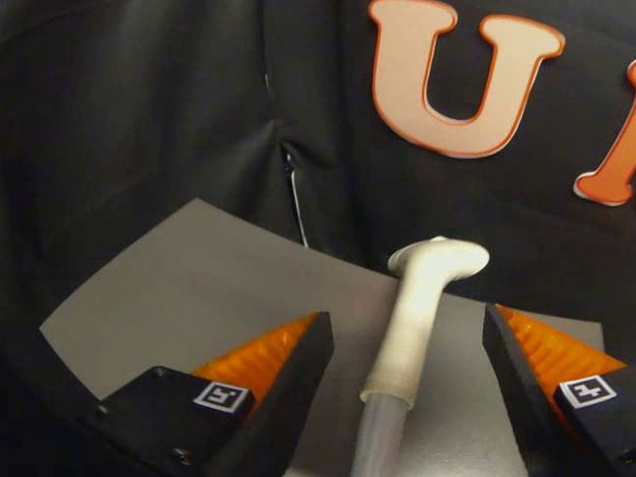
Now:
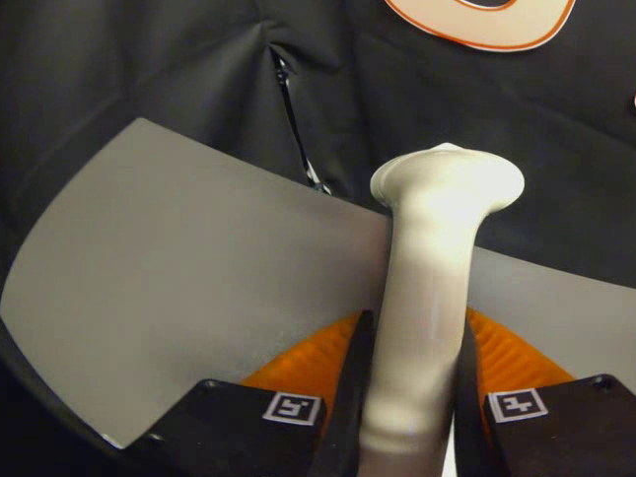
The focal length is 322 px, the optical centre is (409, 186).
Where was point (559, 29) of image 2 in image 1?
[511, 137]
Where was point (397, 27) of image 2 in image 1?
[389, 136]
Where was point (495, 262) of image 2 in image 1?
[459, 302]
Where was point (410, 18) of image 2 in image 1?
[400, 130]
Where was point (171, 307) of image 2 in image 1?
[251, 327]
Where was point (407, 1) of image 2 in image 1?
[398, 116]
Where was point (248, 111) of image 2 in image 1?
[259, 195]
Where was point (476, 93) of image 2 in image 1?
[449, 188]
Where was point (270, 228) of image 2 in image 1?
[318, 281]
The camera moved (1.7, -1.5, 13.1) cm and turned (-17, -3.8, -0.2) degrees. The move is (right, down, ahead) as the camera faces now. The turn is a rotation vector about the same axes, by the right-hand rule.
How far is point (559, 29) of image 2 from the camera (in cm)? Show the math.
Same point in image 1: (511, 137)
Lens distortion: too large to triangulate
Estimated depth ≈ 33.9 cm
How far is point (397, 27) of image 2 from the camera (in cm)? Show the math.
Same point in image 1: (389, 136)
Lens distortion: too large to triangulate
Estimated depth ≈ 44.0 cm
